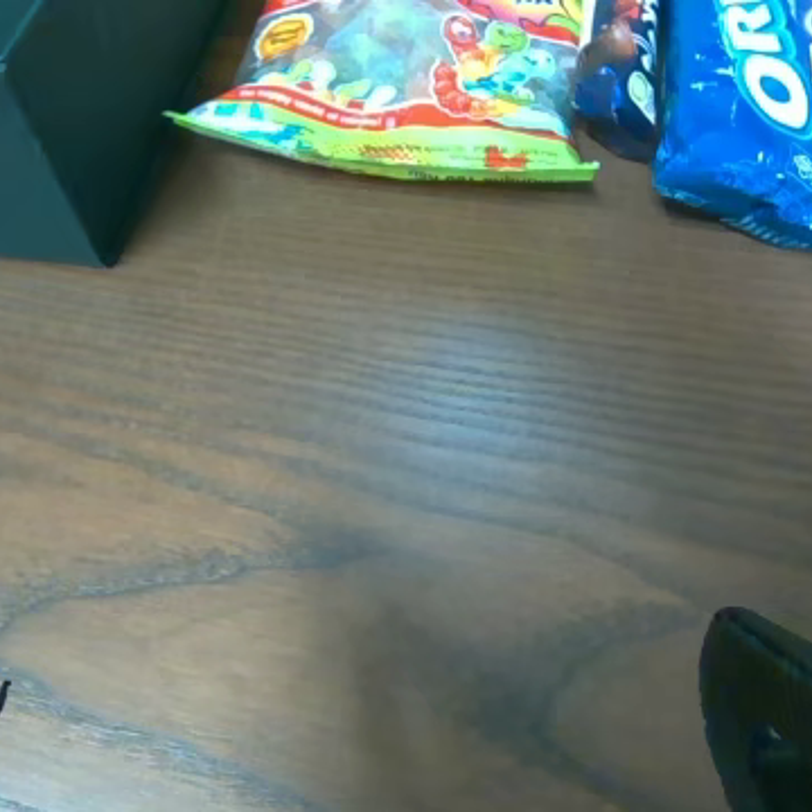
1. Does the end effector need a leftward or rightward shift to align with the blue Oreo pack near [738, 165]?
right
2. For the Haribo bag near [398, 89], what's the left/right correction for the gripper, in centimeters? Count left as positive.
-2.1
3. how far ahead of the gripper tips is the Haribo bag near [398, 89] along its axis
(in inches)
8.3
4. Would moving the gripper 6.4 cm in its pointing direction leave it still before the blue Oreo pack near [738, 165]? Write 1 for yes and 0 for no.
1
